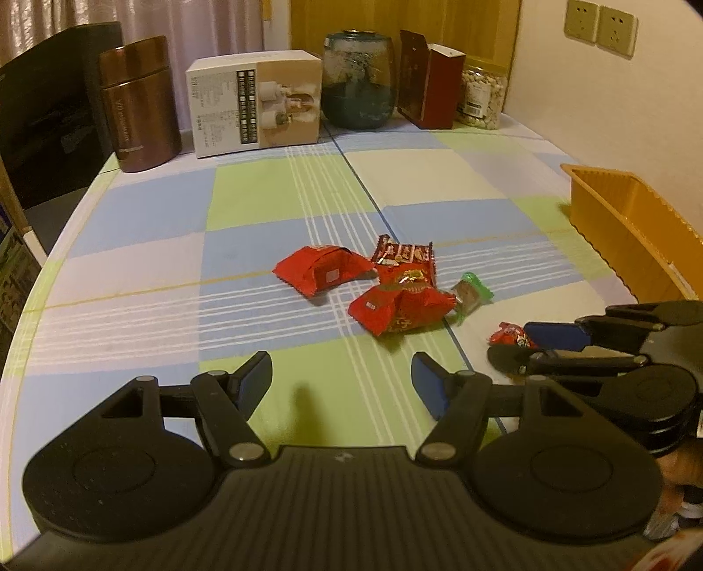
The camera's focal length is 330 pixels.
1. In a frame centered on the red packet seen at (323,273) with image x pointing right, is the x coordinate of the green-ended sweet positive or negative?
positive
2. To tow the red packet seen at (323,273) farther from the green-ended sweet, which way should the robot drag it, left or right?
left
